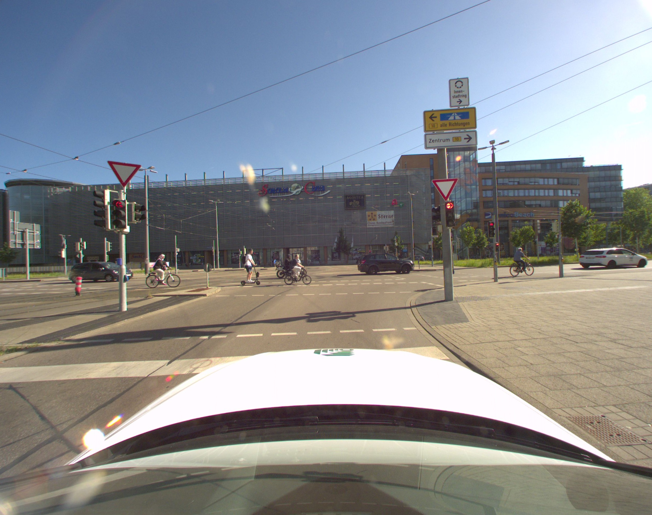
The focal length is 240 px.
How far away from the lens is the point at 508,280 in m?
13.2

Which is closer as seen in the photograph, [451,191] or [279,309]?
[279,309]

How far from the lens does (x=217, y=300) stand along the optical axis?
8.80m

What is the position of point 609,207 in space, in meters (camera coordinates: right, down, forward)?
(83.48, -14.38, 72.98)

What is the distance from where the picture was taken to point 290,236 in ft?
208

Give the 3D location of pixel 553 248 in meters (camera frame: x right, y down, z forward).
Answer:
(61.87, -2.16, 67.86)

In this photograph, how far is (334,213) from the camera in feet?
206

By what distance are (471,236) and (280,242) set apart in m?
43.1

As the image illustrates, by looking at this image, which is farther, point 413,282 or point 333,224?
point 333,224

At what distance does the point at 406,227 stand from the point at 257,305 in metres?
58.8

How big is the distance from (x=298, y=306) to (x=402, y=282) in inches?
309

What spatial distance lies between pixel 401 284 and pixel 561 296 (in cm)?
637

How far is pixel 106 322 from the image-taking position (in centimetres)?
578

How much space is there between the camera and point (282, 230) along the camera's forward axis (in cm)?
6351

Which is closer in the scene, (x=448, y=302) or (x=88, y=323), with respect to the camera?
(x=88, y=323)

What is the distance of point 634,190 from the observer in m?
77.1

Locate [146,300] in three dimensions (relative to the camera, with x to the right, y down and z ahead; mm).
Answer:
(-6684, 1589, 8851)

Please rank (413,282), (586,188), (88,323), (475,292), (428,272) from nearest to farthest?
1. (88,323)
2. (475,292)
3. (413,282)
4. (428,272)
5. (586,188)

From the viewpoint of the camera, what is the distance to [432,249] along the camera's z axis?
67.2 m

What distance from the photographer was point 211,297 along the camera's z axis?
9.51 m

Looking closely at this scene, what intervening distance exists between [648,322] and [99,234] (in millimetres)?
92334

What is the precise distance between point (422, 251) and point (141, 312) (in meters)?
62.8

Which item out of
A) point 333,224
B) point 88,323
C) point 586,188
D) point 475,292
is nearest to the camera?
point 88,323
